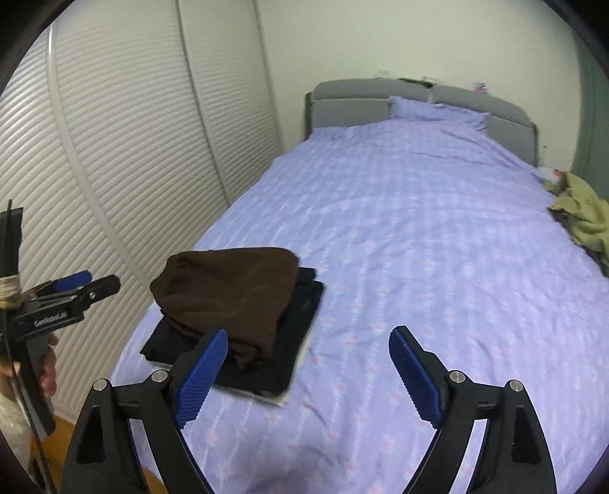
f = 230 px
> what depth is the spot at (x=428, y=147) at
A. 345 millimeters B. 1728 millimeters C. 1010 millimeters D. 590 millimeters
C
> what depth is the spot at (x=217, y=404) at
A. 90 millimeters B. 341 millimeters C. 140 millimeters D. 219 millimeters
B
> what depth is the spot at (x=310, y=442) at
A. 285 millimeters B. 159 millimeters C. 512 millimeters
A
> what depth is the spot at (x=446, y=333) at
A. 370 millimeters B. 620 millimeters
A
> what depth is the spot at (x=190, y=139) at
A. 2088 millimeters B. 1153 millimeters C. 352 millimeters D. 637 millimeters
B
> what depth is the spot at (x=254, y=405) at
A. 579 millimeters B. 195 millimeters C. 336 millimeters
C
